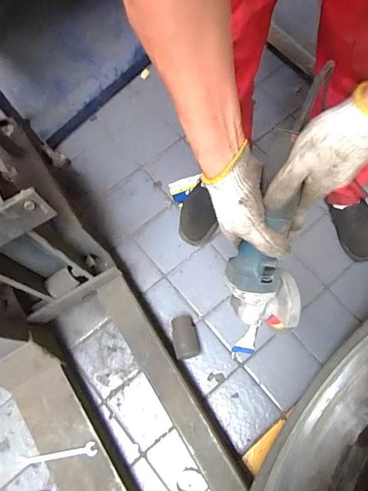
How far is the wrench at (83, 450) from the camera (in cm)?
76.7
